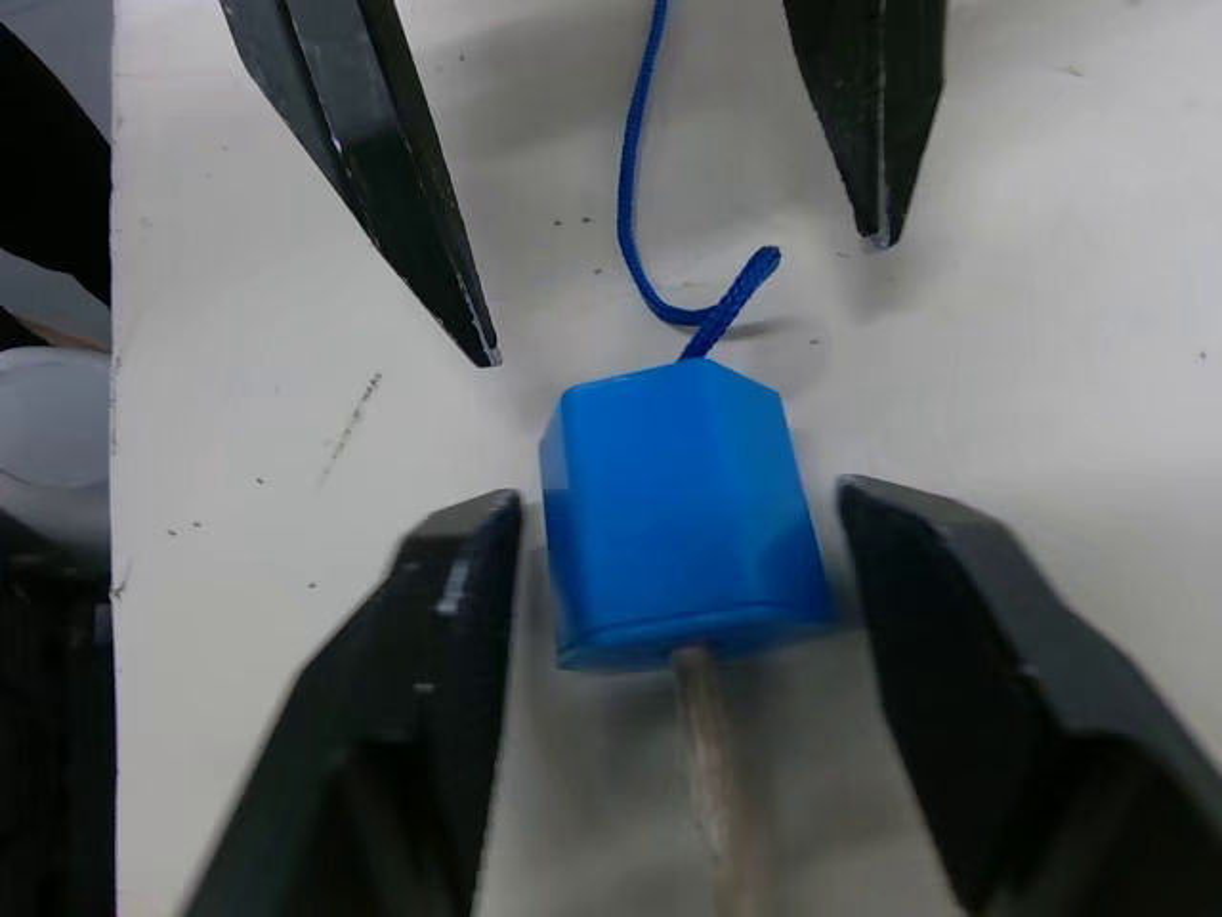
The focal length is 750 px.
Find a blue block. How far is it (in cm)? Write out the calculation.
Location: (680, 533)
Edge pixels: (636, 373), (697, 643)
Span in pixels = sqrt((697 - 636)^2 + (643 - 373)^2) = 277 px
Real span: about 3.3 cm
Distance from the camera = focal length * real span / span in pixels = 750 * 3.3 / 277 = 8.9 cm
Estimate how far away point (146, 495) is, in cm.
11.9
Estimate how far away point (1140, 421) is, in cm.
9.7
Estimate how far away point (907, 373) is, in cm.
10.6
